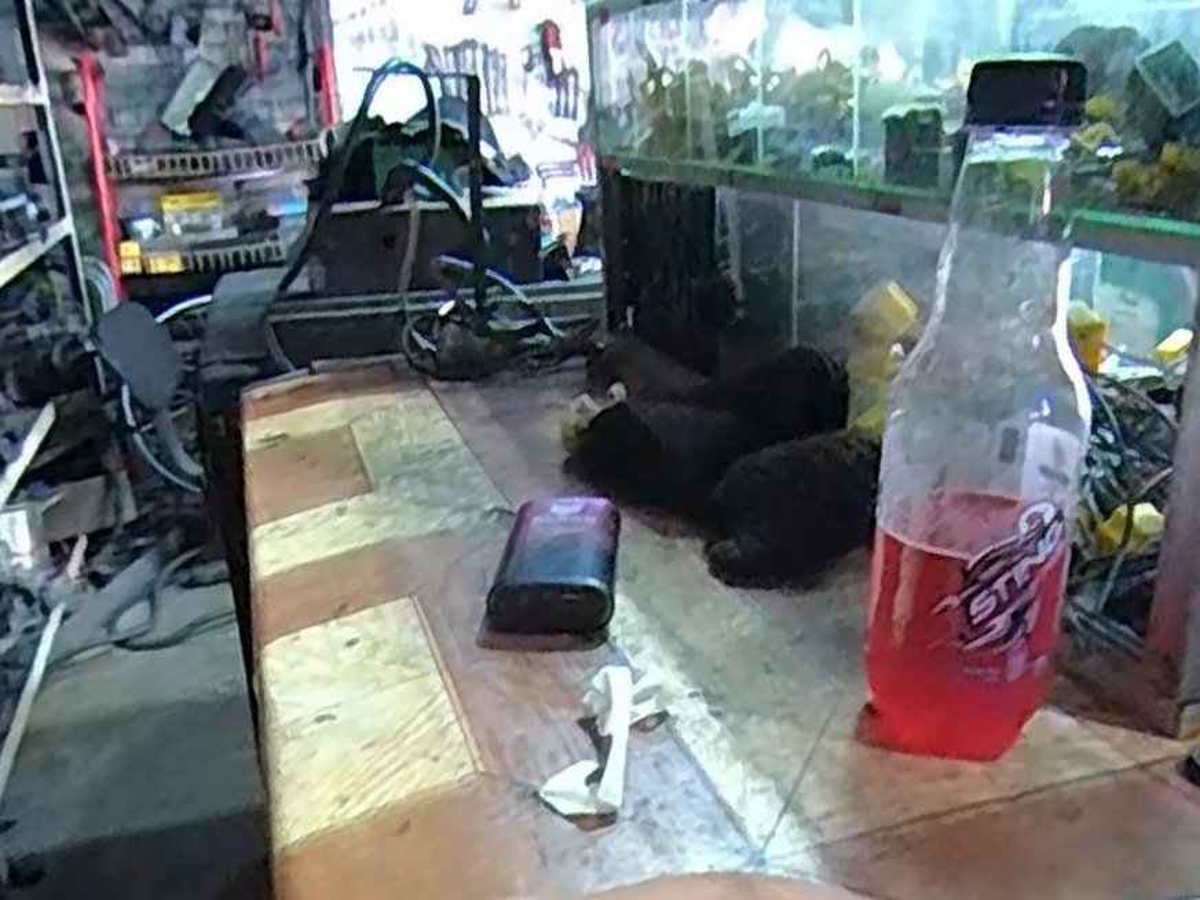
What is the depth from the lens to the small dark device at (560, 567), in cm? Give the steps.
Opposite edges: (554, 496), (554, 636)
Physical size parallel to the image plane: about 5.7 cm
Apparent size = 636 - 496 = 140 px
Focal length: about 1070 px
Distance from the camera = focal length * physical size / apparent size = 1070 * 5.7 / 140 = 43.6 cm
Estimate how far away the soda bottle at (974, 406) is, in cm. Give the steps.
Opposite edges: (1045, 57), (943, 759)
Physical size parallel to the image plane: about 21.1 cm
Apparent size = sqrt((1045 - 943)^2 + (759 - 57)^2) = 709 px
Distance from the camera = focal length * physical size / apparent size = 1070 * 21.1 / 709 = 31.8 cm
